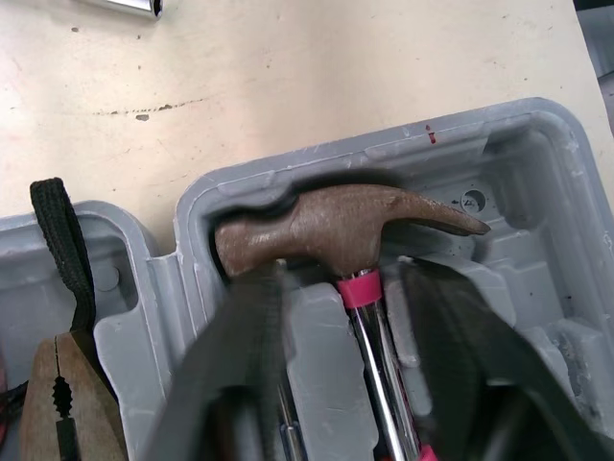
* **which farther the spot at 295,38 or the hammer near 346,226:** The spot at 295,38
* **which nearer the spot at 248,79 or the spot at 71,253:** The spot at 71,253
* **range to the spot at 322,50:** 0.125 m
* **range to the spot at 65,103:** 0.120 m
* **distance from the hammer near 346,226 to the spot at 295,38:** 0.070 m
